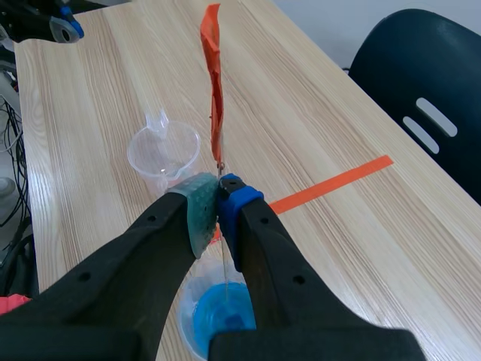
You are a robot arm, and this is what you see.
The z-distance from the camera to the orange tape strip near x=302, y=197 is 44 centimeters.
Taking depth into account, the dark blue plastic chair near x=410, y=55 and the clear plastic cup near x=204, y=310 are 62 centimeters apart.
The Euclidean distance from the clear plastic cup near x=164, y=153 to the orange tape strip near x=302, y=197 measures 22 centimeters.
